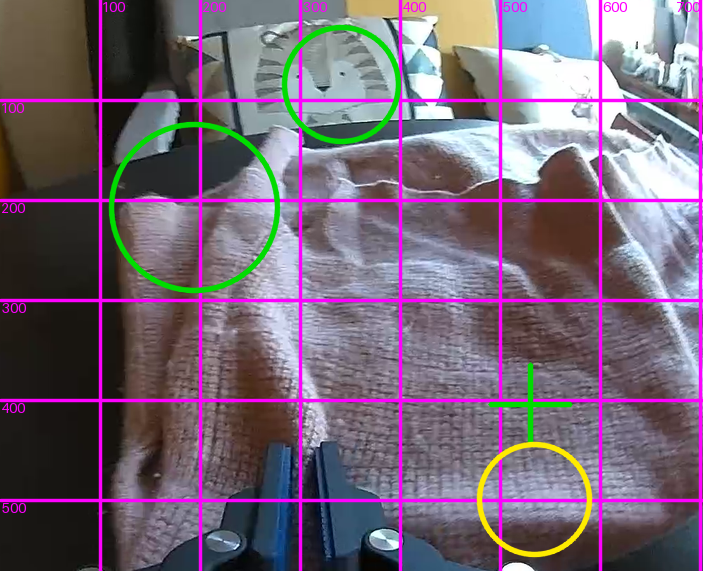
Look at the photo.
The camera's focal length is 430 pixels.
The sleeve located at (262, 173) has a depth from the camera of 0.255 metres.
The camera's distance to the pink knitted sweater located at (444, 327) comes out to 0.178 metres.
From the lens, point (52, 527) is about 0.105 metres away.
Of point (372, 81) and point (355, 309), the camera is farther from point (372, 81).
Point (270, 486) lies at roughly 0.094 metres from the camera.
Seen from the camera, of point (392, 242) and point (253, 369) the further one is point (392, 242).
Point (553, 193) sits 0.216 metres from the camera.
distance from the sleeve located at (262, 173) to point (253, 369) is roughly 0.149 metres
